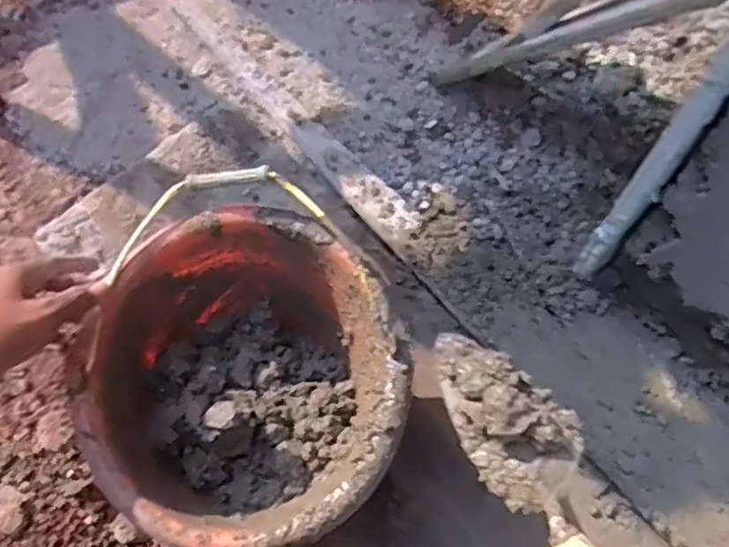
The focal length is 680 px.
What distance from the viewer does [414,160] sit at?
908 mm

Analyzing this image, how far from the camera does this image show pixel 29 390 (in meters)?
0.757

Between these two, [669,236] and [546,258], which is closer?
[669,236]

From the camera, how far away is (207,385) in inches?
24.72

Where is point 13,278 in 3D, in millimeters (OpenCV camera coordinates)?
(-280, 4, 530)

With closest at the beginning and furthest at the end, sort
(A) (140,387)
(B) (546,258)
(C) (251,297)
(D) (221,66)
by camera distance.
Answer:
(A) (140,387)
(C) (251,297)
(B) (546,258)
(D) (221,66)

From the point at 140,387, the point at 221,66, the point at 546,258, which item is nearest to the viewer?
the point at 140,387

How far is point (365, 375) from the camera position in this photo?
64.2 centimetres

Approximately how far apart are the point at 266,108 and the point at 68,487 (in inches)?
20.23

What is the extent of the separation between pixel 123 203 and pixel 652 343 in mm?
648

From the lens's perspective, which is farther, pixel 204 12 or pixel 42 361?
pixel 204 12

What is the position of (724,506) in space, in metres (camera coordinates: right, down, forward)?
(0.355, 0.231, 0.682)

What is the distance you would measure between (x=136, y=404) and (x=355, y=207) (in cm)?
35.0

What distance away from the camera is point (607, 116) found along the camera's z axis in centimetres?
89.4

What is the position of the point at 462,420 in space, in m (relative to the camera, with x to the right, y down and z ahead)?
(0.073, 0.110, 0.509)

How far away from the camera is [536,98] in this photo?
0.900m

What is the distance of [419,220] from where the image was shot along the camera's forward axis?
2.734 feet

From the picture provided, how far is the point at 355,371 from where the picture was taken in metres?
0.677

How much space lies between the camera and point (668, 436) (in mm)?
713

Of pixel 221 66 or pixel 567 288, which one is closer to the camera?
pixel 567 288

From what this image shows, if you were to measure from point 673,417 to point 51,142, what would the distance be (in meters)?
0.823

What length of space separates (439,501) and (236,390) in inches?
9.71

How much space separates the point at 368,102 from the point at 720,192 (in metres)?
0.468
